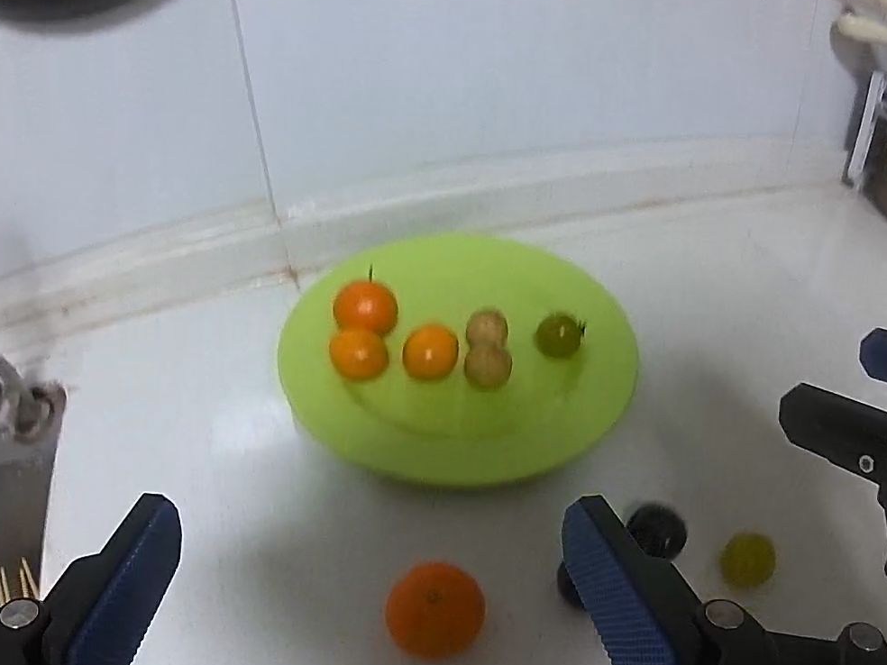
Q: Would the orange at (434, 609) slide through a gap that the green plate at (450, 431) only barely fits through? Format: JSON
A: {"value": "yes"}
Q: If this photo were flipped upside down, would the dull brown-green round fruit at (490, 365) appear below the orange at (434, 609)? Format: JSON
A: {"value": "yes"}
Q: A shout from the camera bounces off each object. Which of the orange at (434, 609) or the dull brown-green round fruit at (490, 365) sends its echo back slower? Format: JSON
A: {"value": "the dull brown-green round fruit"}
